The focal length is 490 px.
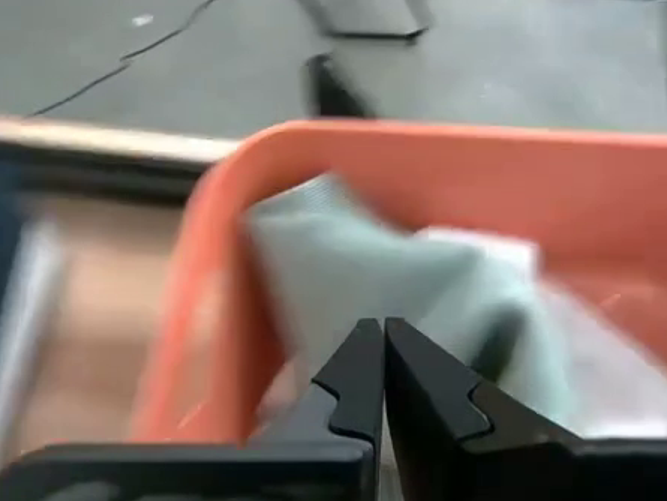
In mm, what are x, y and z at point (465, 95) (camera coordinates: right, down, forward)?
(362, -425, 1325)

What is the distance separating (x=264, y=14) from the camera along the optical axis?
1505 millimetres

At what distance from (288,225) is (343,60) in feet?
4.44

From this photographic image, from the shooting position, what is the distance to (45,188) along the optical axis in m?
0.25

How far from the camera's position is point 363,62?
54.96 inches

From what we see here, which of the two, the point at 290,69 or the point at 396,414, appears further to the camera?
the point at 290,69

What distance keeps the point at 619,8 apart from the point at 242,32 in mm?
1133

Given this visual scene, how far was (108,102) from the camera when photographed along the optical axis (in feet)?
4.58

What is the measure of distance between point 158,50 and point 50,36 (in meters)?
0.37

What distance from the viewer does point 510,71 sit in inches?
53.15

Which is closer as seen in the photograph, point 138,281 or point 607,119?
point 138,281

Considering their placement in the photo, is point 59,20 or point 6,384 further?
point 59,20

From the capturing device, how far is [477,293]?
141 millimetres

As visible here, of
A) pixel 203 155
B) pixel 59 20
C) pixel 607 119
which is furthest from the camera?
pixel 59 20

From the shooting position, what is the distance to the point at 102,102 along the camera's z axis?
1.40 meters

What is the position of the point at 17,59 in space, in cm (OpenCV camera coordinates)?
(-96.8, -58.5, 149.5)

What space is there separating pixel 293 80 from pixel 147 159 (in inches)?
48.46

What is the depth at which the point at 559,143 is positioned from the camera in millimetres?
153

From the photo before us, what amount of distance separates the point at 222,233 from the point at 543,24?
1.56 meters

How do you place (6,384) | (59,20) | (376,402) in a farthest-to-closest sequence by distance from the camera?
(59,20), (6,384), (376,402)

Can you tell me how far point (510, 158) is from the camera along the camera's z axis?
6.30 inches

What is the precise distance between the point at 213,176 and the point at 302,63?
4.451 ft

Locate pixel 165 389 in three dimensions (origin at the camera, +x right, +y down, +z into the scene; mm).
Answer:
(-47, 39, 136)
